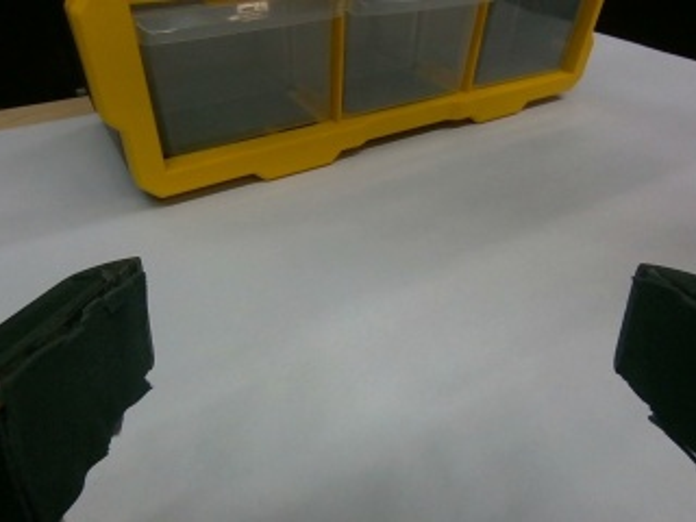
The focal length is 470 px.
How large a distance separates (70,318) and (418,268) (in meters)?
0.20

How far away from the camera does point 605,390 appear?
19.8 cm

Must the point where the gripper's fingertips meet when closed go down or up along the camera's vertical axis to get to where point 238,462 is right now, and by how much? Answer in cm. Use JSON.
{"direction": "down", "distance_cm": 6.4}

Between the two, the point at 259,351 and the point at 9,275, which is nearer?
the point at 259,351

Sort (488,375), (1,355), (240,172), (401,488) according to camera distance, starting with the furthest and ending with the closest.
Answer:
(240,172), (488,375), (401,488), (1,355)

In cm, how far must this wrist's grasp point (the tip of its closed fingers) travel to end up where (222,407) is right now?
10.2

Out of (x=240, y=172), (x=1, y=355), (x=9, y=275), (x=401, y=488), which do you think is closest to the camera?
(x=1, y=355)

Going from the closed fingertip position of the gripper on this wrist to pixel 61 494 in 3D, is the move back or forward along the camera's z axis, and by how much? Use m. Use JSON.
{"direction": "back", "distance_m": 0.048}

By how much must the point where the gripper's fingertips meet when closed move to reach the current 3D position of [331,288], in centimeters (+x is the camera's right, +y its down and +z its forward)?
(-1.6, 0.6, 12.2)

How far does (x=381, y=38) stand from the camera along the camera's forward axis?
30.5 cm

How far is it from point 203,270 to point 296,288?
50 millimetres

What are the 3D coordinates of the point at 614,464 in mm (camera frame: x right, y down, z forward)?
(98, 75, 174)

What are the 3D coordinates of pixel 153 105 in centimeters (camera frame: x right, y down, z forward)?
(-10.4, -8.3, 25.0)

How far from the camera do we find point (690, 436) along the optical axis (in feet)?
0.22

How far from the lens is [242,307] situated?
0.22 meters

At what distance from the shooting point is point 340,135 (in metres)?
0.32

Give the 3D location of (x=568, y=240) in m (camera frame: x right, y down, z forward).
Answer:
(0.128, -0.012, 0.275)

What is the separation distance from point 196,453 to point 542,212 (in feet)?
0.78

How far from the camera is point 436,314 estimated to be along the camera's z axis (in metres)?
0.23

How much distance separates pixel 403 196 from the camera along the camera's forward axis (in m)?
0.30

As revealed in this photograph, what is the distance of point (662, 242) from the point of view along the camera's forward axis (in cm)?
27.7

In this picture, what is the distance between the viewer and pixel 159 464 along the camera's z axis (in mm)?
165

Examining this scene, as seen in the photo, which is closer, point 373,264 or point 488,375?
point 488,375

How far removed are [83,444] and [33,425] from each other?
12 millimetres

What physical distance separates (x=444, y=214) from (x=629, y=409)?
0.470 ft

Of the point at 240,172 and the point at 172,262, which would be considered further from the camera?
the point at 240,172

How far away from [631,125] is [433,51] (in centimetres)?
19.1
